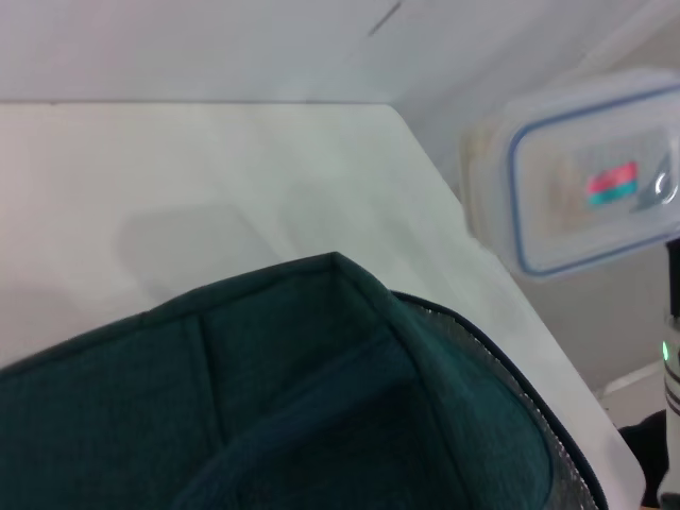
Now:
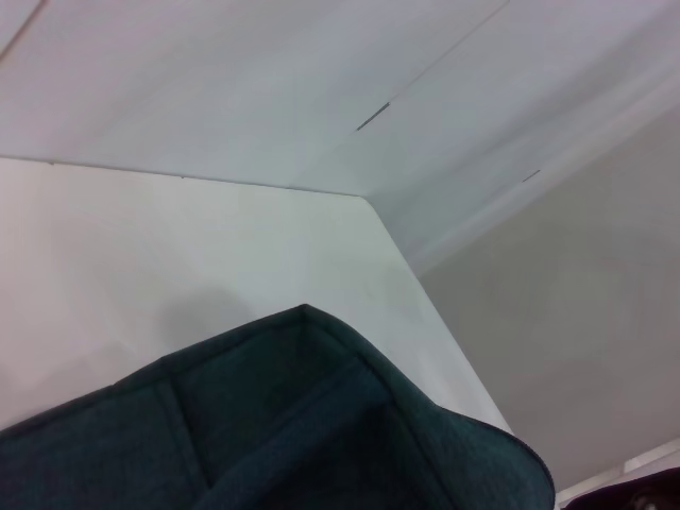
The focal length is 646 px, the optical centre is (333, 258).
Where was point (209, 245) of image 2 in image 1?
[221, 170]
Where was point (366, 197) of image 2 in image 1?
[391, 103]
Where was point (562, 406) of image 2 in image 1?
[615, 298]
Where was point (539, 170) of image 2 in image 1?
[584, 54]
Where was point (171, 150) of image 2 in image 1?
[171, 76]
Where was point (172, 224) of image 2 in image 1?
[181, 152]
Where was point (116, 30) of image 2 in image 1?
out of view
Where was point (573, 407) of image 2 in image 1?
[626, 299]
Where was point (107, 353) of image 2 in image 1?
[121, 284]
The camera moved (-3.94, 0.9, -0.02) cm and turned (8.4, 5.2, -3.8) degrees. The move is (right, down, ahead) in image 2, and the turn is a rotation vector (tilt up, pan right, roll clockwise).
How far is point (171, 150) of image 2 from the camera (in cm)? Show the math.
In image 1: (171, 76)
Lens distortion: small
Corrected for the turn = (171, 76) rotated by (-8.4, -5.2, 3.8) degrees = (123, 159)
Shift in x = 123 - 171 = -48 px
Pixels from centre = 123 - 333 = -210 px
Depth = (focal length * move right - pixels from centre * move ahead) / shift = (646 * (-3.94) - (-210) * (-0.02)) / (-48) = (-2545.24 - 4.2) / (-48) = -2549.44 / (-48) = 53.1 cm
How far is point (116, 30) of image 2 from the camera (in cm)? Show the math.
In image 1: out of view, so can't triangulate
Depth by eye: about 37.1 cm
